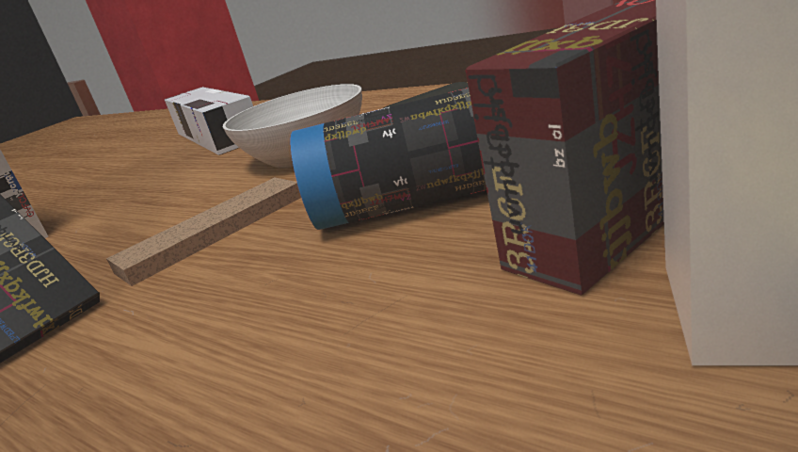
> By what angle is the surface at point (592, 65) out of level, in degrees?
90°
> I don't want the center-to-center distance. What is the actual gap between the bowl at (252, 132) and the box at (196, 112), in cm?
3.8 cm
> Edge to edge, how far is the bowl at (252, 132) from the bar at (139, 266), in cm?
2.7 cm
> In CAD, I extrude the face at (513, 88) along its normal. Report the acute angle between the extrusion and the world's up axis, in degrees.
90°
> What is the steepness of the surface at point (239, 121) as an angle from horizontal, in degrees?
76°
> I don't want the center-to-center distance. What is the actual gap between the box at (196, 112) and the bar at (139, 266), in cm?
13.8 cm
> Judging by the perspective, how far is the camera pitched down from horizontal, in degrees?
25°
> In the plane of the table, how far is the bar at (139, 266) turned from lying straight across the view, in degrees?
44°
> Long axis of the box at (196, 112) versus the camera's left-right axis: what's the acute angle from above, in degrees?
57°
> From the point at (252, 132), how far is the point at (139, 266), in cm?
11.5 cm
